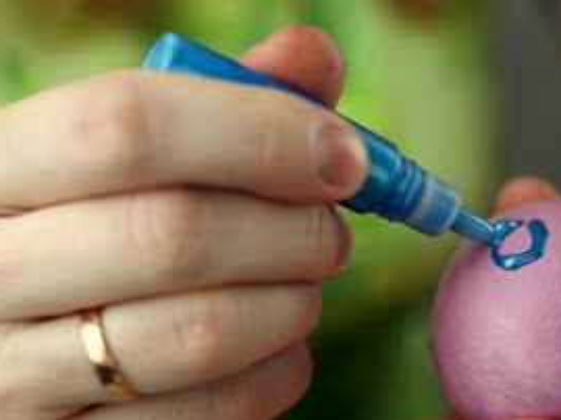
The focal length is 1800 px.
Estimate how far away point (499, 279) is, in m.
0.375
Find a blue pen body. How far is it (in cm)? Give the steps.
Pixel: (385, 159)
Opposite edges: (161, 38), (489, 242)
Size in the image = √((489 − 161)² + (242 − 38)²) = 386 px
Real size ≈ 7.4 cm
Distance from the camera = focal length × real size / size in the image = 1800 × 7.4 / 386 = 34.5 cm
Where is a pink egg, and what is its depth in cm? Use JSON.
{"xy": [543, 319], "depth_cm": 37.1}
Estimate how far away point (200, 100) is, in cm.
31.1
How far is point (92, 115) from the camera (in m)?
0.310
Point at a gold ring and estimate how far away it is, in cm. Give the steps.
Pixel: (104, 356)
Opposite edges: (84, 312), (123, 400)
Size in the image = √((123 − 84)² + (400 − 312)²) = 96 px
Real size ≈ 1.7 cm
Distance from the camera = focal length × real size / size in the image = 1800 × 1.7 / 96 = 31.9 cm
